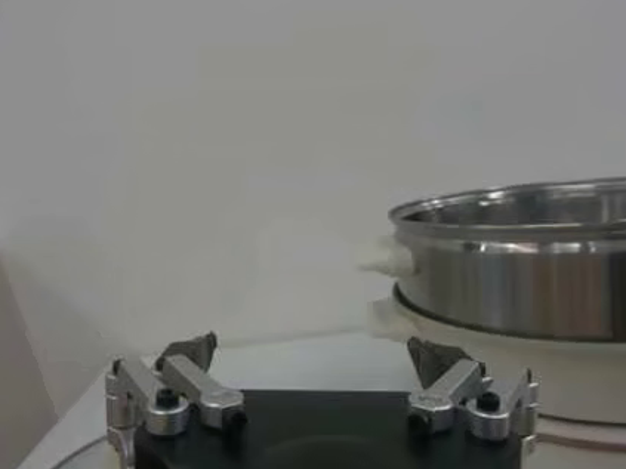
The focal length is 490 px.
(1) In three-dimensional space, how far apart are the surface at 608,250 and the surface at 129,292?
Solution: around 64.6 cm
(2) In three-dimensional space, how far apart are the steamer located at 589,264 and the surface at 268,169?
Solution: around 51.6 cm
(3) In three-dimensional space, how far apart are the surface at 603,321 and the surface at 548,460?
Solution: around 10.6 cm
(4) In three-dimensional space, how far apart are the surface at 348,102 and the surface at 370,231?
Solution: around 19.7 cm
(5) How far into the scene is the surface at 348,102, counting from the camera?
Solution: around 73.3 cm
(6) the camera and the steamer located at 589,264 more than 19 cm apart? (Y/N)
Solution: Y
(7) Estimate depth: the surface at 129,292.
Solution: around 74.0 cm
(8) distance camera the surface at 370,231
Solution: around 75.5 cm
